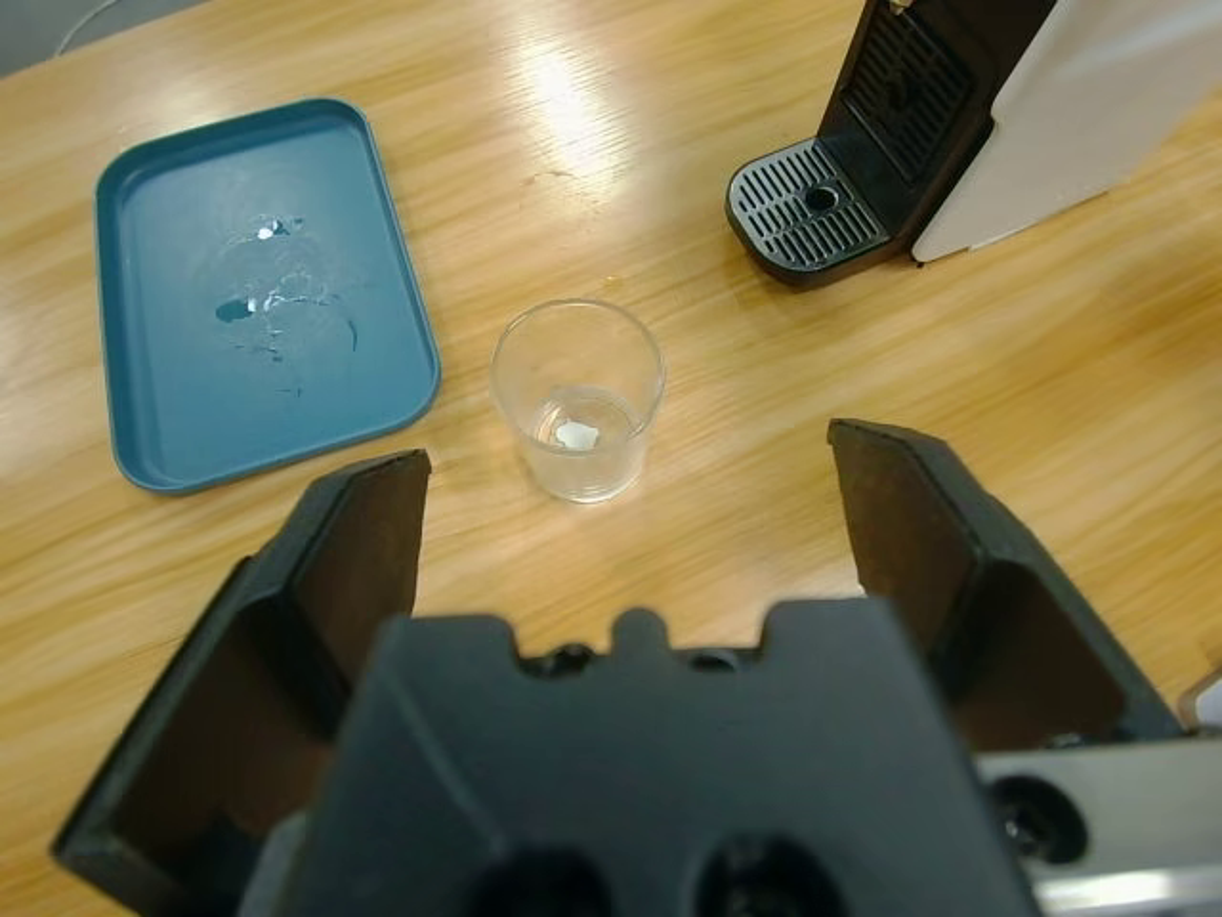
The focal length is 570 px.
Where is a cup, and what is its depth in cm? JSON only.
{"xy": [581, 398], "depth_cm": 31.3}
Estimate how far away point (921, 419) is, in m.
0.321
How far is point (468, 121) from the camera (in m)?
0.370
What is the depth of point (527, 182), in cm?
35.8
